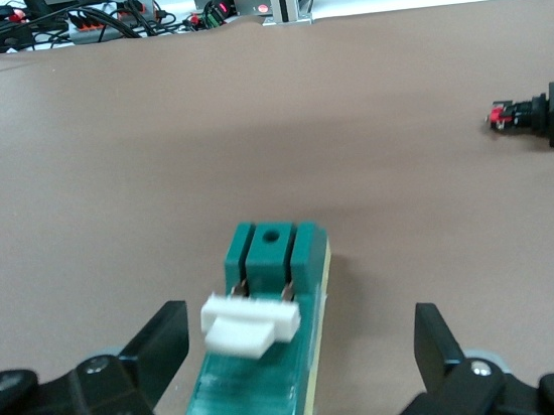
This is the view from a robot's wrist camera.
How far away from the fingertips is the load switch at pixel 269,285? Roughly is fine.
0.03 m
